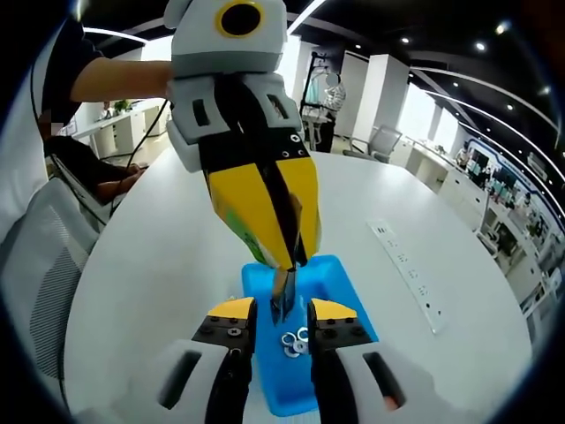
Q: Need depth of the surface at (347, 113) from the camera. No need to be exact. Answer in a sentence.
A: The range from the camera to the surface at (347, 113) is 377 centimeters.
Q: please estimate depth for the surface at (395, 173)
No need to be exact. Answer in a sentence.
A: The depth at the surface at (395, 173) is 75 centimeters.
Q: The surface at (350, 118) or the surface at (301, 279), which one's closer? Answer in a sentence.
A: Between the surface at (301, 279) and the surface at (350, 118), the lens is nearest to the surface at (301, 279).
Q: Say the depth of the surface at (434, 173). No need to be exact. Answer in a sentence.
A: The depth at the surface at (434, 173) is 231 centimeters.
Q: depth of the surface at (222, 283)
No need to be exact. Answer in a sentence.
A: The distance from the camera to the surface at (222, 283) is 23 centimeters.
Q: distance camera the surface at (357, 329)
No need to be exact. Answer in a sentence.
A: The camera is separated from the surface at (357, 329) by 7 centimeters.
